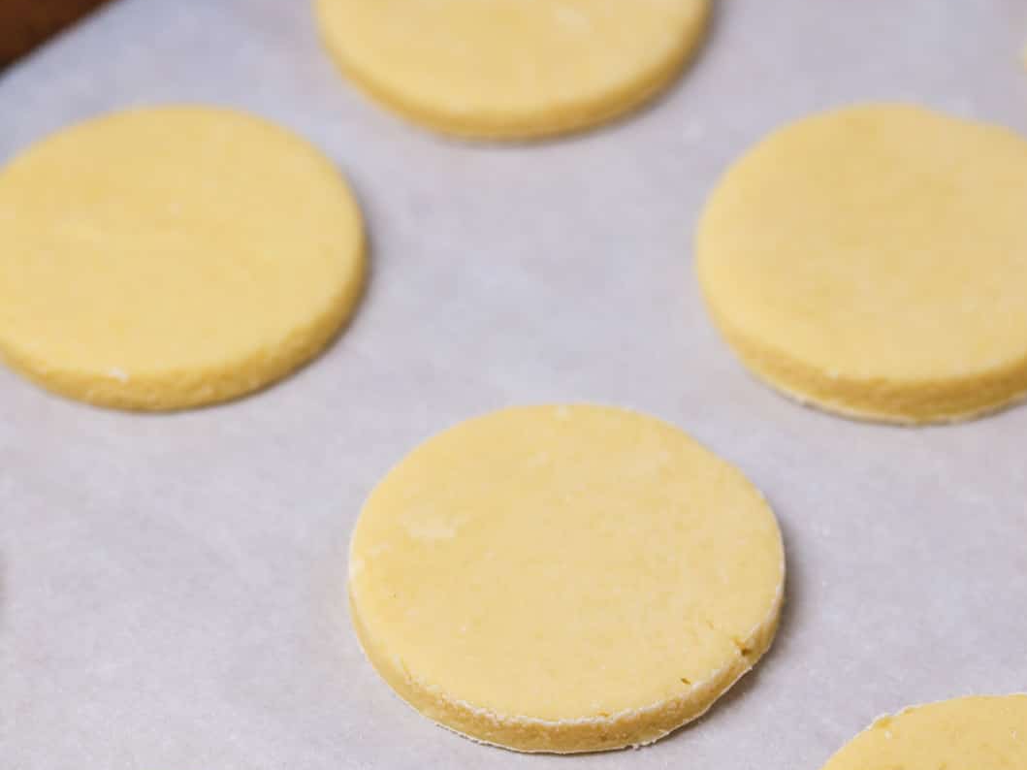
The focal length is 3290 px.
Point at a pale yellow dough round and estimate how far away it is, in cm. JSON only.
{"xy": [565, 576], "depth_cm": 47.2}
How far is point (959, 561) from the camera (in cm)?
48.2
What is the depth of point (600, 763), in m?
0.460
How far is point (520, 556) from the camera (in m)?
0.474
